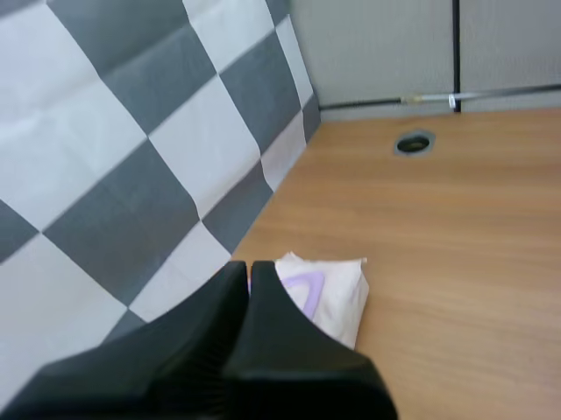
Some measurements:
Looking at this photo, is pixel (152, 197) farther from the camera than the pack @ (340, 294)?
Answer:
yes
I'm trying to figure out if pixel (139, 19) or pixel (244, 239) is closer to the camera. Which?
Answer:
pixel (139, 19)
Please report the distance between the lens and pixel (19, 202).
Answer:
31.0 centimeters
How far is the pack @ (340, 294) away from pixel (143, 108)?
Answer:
31.5 centimeters
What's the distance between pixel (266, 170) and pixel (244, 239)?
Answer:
13.3 centimeters
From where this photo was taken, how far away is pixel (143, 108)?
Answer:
40.7 centimeters
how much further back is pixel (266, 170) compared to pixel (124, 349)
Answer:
55.6 centimeters
